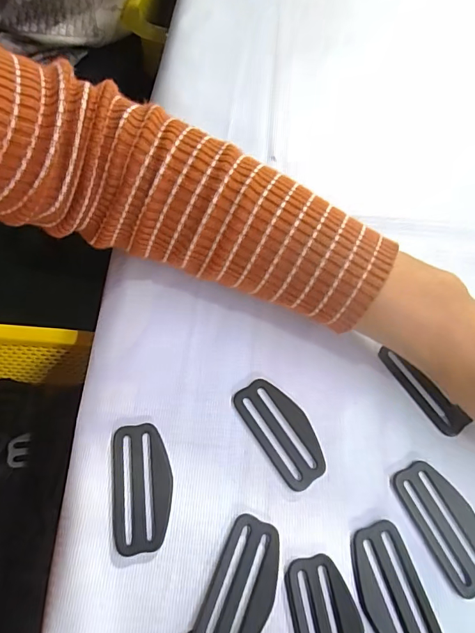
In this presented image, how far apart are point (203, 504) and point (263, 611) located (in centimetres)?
5.3

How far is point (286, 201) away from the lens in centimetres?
20.9

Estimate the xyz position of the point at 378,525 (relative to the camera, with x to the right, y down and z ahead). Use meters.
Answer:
(0.070, 0.103, 0.218)

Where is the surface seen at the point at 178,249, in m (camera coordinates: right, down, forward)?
(-0.031, -0.036, 0.224)

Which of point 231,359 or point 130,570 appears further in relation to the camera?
point 231,359

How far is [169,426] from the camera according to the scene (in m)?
0.237

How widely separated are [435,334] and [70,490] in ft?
0.647

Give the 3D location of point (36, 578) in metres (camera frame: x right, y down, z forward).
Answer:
(-0.148, 0.192, 0.335)

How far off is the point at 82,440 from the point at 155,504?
0.168 feet

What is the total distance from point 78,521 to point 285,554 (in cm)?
10.3

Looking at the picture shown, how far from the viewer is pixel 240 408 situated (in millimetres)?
241

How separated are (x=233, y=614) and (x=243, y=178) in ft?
0.668

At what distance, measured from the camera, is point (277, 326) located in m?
0.258

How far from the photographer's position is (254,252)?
21.1 centimetres

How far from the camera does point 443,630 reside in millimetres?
202

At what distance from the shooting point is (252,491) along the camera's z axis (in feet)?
0.739

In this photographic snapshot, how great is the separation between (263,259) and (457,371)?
0.106 m

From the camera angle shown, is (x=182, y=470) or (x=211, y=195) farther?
(x=182, y=470)

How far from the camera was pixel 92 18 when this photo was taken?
1.738 feet

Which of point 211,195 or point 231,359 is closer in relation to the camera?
point 211,195

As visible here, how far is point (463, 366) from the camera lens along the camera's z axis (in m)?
0.199
